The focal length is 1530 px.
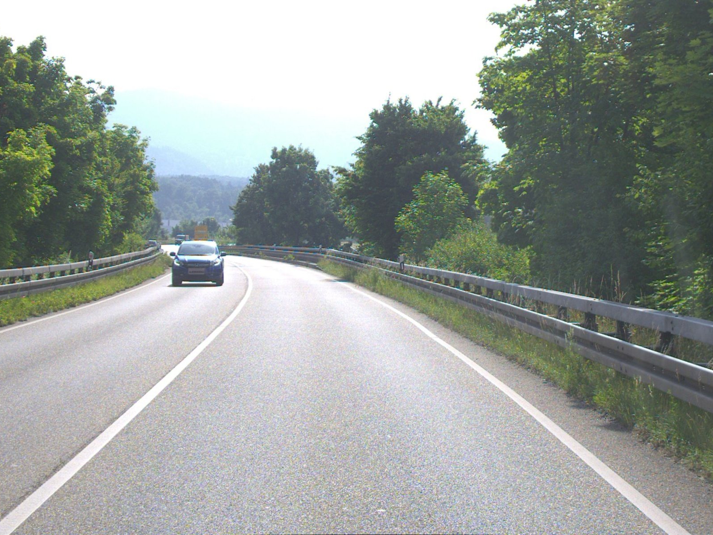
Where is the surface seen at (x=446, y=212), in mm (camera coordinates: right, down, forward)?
(3385, -2049, 57307)

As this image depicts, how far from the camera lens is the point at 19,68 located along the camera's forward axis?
46541 mm

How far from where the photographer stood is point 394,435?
12.9 metres

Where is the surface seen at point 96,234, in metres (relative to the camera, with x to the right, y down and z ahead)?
(-10.14, -1.26, 59.63)

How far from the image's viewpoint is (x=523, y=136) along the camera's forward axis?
117 ft

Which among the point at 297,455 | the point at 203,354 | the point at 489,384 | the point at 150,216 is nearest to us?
the point at 297,455

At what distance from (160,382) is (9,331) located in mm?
9772

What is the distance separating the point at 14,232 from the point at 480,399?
85.1 feet

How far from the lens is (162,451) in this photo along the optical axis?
39.1ft

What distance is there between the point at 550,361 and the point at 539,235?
16932 millimetres

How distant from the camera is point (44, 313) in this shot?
31040 mm

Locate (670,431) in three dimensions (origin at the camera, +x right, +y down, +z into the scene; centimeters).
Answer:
(244, 126, 1185)

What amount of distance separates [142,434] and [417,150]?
54.3 m

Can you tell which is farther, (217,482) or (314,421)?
(314,421)

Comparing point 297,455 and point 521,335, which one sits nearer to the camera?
point 297,455

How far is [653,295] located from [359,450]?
14765mm

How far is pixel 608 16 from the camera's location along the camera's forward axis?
28343 mm

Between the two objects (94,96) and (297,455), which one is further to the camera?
(94,96)

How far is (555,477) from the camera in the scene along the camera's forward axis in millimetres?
10596

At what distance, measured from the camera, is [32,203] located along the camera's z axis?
40855 millimetres

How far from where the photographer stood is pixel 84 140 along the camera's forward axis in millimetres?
50887

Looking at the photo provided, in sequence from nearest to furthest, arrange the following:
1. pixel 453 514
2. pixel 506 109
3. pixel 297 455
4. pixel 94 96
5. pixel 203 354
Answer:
pixel 453 514 → pixel 297 455 → pixel 203 354 → pixel 506 109 → pixel 94 96

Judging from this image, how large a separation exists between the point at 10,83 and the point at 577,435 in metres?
36.6
